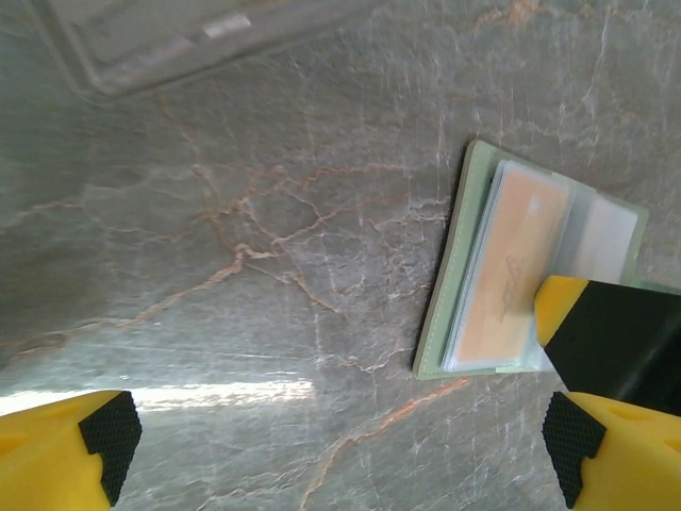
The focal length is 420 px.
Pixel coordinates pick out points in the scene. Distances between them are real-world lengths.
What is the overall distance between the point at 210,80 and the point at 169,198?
0.117 feet

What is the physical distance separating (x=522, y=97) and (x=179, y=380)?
0.180 metres

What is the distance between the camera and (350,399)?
0.564ft

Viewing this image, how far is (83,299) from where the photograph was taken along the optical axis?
0.115 metres

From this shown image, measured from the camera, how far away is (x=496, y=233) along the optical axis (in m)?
0.183

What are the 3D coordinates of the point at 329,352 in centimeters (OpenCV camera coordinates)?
(-0.2, 3.7, 16.1)

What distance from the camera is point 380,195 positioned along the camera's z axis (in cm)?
15.7

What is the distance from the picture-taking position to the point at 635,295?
157 mm

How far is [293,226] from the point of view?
142 mm

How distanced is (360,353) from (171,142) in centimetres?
10.4

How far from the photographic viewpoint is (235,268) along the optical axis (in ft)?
0.443

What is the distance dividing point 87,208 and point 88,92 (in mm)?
30

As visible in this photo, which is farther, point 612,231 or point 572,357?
point 612,231

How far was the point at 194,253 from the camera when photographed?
0.418ft

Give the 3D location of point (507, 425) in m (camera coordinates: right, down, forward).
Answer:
(0.097, 0.095, 0.234)

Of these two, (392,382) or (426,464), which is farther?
(426,464)

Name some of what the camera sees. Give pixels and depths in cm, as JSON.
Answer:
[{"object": "metal frame rail", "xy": [138, 53], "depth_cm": 10.9}, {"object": "golden card", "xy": [516, 260], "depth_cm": 19.5}, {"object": "holder", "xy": [452, 287], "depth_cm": 18.1}]
